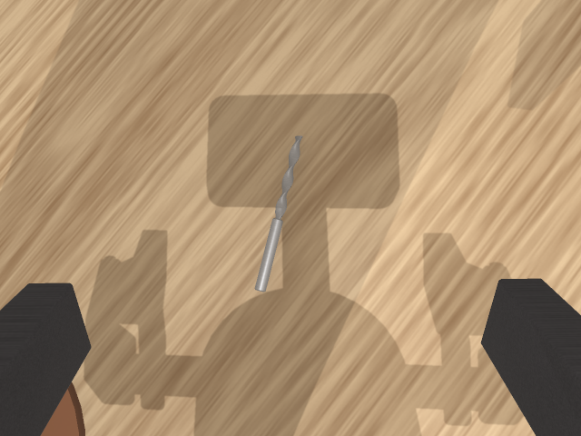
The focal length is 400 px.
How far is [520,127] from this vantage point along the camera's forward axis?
0.531 feet

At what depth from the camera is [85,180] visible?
180 millimetres

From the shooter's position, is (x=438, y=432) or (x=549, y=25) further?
(x=549, y=25)

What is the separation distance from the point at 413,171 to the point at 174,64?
117 mm

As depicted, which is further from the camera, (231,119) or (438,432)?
(231,119)

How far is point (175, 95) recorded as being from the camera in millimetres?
182

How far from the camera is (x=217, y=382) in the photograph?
158 millimetres

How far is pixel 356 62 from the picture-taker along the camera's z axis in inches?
6.89

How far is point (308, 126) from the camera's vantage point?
0.17m

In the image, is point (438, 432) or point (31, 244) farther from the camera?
point (31, 244)

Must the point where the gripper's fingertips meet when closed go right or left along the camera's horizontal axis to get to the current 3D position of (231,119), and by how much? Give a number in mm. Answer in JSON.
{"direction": "left", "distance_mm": 25}

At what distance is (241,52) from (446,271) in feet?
0.42

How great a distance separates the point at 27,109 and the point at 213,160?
95mm

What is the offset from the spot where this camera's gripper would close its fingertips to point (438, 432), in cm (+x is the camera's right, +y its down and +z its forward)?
(5.4, 5.5, 5.2)

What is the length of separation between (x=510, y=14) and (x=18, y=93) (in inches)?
8.86

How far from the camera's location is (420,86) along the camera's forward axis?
170 mm

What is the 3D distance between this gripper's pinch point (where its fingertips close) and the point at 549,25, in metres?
0.17

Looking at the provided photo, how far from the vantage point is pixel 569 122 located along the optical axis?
0.525 feet

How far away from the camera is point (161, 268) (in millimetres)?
169

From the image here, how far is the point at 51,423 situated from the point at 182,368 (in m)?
0.06

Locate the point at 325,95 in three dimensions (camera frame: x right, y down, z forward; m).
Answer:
(0.015, -0.053, 0.174)

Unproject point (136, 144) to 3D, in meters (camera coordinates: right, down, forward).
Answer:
(-0.069, -0.033, 0.180)

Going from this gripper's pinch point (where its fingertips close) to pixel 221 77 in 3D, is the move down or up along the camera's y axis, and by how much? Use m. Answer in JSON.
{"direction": "up", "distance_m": 0.086}

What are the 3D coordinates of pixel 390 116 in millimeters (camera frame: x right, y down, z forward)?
(42, -42, 169)

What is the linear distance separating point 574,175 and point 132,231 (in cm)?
18.0
